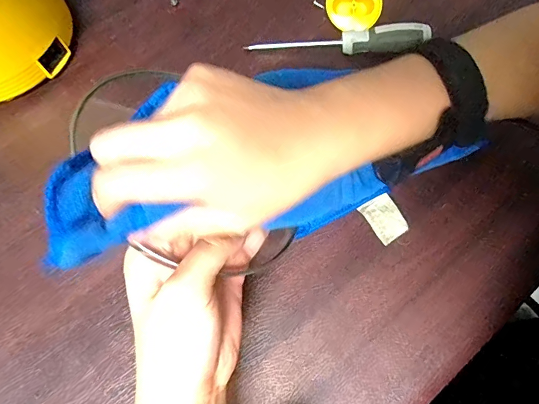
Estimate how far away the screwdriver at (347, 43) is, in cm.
40.1
